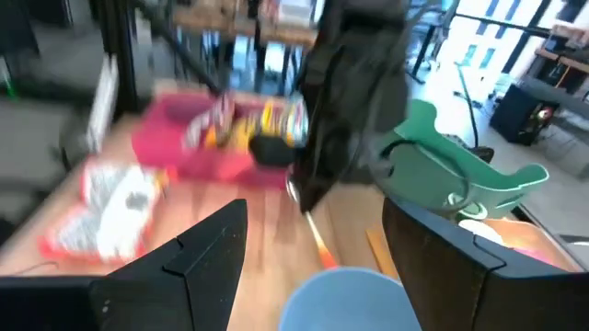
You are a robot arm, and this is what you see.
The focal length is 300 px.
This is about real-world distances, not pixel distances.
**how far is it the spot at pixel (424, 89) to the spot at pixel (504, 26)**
Estimated: 127.5 cm.

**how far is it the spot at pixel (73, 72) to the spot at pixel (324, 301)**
Estimated: 310.0 cm.

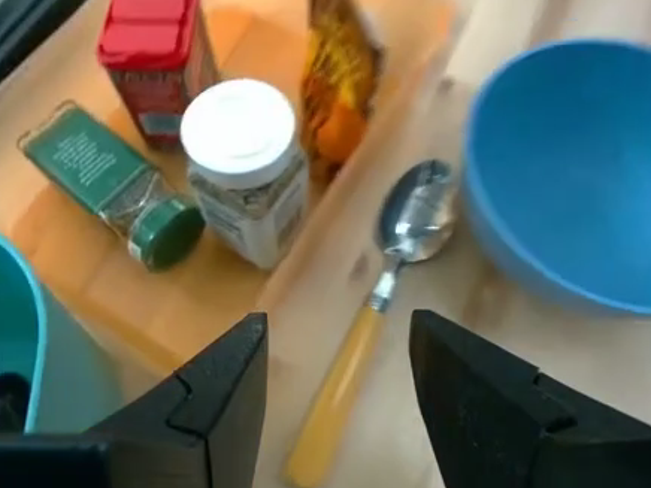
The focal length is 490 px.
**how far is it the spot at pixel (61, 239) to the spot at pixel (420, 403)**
Estimated: 25.7 cm.

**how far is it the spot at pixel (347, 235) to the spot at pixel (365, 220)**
Estimated: 1.5 cm.

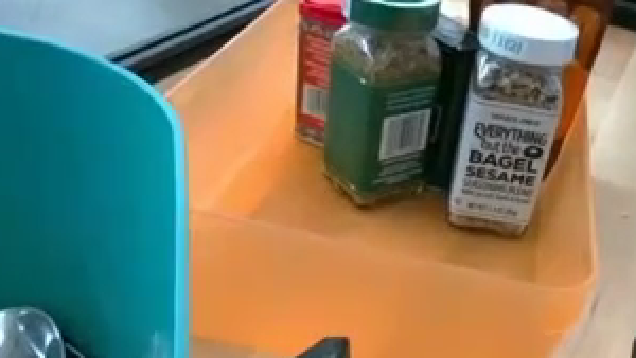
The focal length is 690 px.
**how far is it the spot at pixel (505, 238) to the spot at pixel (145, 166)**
Estimated: 21.3 cm.

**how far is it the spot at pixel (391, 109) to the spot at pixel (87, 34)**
Estimated: 280.8 cm.

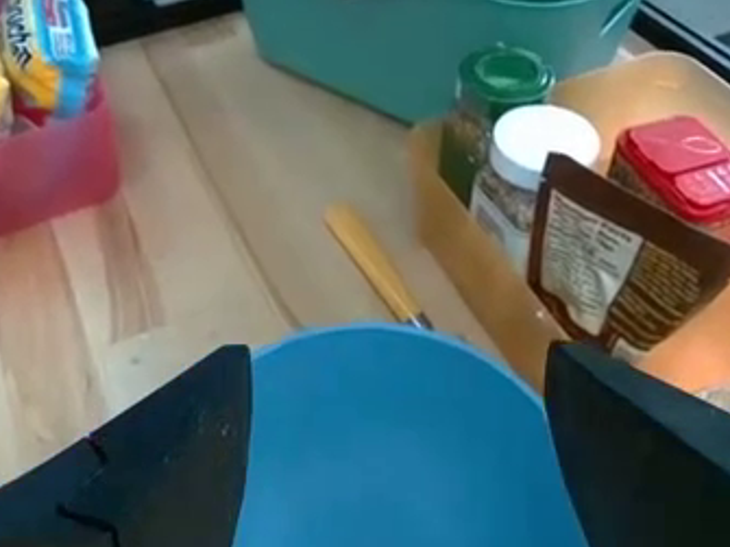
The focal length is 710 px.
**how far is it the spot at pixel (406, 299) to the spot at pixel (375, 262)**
Estimated: 3.0 cm.

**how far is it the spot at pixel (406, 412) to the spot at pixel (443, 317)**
Estimated: 9.4 cm.

